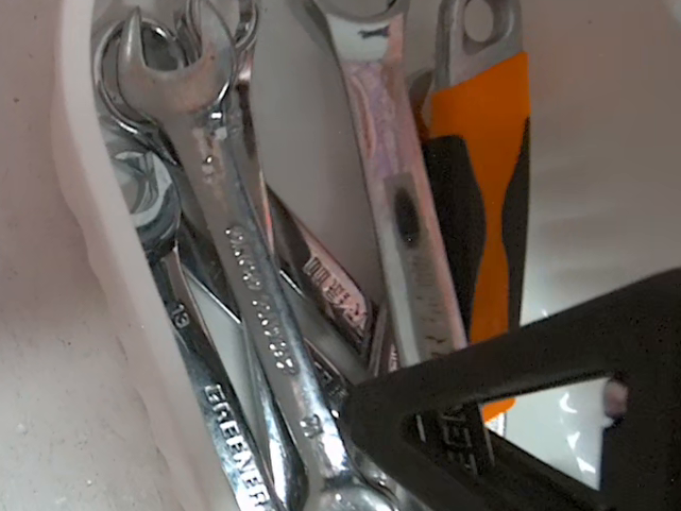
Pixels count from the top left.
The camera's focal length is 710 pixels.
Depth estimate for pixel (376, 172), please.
0.227 m
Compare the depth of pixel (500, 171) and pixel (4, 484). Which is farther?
pixel (500, 171)
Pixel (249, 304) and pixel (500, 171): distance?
0.086 m
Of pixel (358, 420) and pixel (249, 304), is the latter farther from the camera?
yes
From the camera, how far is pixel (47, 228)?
0.175 m
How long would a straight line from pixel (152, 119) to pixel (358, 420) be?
0.088 m
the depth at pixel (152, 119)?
0.185 m
